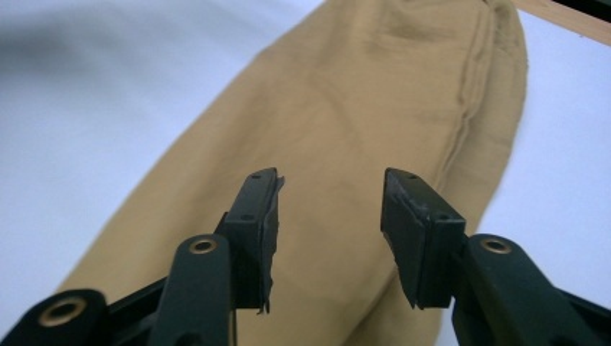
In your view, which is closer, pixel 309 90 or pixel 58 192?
pixel 58 192

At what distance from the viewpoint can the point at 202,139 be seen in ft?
0.678

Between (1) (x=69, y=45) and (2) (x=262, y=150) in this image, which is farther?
(1) (x=69, y=45)

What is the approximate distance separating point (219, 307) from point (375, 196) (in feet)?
0.490

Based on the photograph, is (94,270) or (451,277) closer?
(451,277)

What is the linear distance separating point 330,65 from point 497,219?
154mm

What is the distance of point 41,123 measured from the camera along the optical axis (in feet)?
0.690

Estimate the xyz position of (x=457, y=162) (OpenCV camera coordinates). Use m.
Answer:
(0.101, -0.007, 0.207)

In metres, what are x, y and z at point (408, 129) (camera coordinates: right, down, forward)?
(0.068, -0.029, 0.205)

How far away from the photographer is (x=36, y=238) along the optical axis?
6.56 inches

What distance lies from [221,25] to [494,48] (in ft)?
0.765

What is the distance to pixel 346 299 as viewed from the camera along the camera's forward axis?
0.505 feet

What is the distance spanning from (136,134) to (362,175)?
15.2 cm

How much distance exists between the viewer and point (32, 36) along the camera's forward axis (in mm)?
260

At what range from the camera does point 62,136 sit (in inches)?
8.07

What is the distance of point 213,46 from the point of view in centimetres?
26.5

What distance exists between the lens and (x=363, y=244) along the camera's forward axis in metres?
0.171
